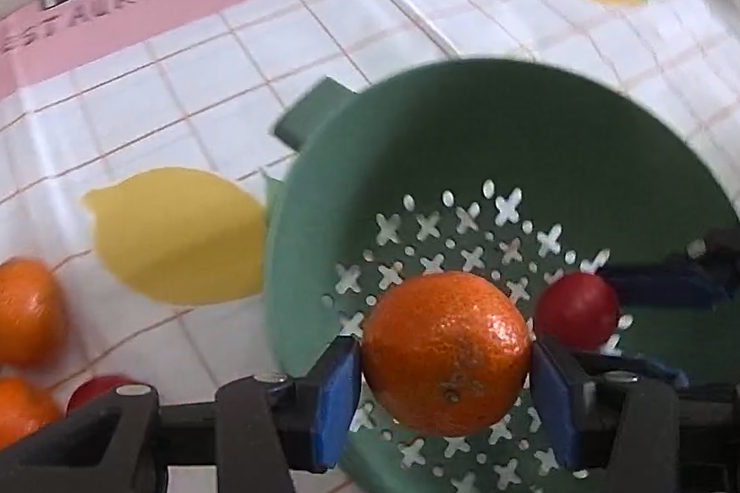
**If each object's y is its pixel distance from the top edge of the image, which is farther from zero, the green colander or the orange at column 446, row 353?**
the orange

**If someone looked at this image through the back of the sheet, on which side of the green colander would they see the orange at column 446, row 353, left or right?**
right

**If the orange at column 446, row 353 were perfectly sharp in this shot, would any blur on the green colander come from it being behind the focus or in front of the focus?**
behind the focus

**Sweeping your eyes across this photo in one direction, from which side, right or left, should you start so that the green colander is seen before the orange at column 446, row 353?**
right

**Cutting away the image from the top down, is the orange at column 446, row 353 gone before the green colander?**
no

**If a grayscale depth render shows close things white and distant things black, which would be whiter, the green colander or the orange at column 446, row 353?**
the orange

